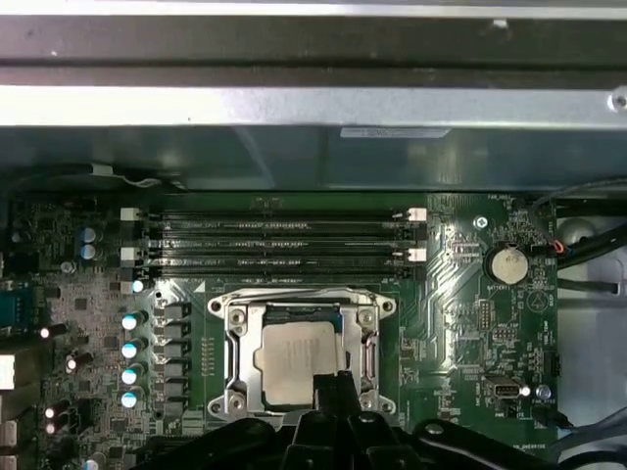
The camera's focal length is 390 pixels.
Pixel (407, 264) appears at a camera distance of 207 millimeters.
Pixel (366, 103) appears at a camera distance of 65 millimeters.
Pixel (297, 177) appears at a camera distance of 178 millimeters.
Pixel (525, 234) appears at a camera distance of 216 millimeters.
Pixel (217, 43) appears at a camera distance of 64 millimeters.
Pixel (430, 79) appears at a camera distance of 65 millimeters.
